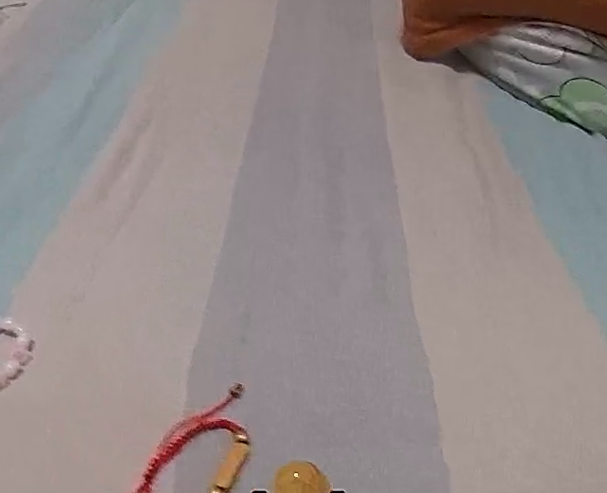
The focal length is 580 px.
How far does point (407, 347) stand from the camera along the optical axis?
375 millimetres

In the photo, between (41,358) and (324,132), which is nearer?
(41,358)

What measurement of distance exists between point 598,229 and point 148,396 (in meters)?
0.434

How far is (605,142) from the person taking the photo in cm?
68.4

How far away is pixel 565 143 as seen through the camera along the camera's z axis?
66.2 centimetres

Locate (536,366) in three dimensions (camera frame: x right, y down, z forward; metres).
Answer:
(0.159, 0.077, 0.368)

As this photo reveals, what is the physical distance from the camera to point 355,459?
12.08 inches

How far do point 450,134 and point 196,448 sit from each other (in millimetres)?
468

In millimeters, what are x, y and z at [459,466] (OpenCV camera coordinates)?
(90, 122, 305)

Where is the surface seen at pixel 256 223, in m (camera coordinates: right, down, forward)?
(-0.038, -0.019, 0.479)

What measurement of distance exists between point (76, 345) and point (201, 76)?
0.454 metres

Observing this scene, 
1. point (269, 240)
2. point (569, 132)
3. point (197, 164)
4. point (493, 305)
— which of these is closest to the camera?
point (493, 305)

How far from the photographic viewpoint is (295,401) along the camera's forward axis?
1.105ft

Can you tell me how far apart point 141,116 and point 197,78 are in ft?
0.381

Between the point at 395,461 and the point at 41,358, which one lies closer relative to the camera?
the point at 395,461

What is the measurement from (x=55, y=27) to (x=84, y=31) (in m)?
0.070

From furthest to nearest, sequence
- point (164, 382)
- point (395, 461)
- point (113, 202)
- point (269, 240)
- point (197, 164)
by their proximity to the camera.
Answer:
point (197, 164) → point (113, 202) → point (269, 240) → point (164, 382) → point (395, 461)

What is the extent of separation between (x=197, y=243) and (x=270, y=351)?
0.128m

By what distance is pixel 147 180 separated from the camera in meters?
0.531

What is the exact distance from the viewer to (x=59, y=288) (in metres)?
0.411

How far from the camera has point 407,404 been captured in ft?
1.110

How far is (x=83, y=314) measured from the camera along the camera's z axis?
15.30 inches
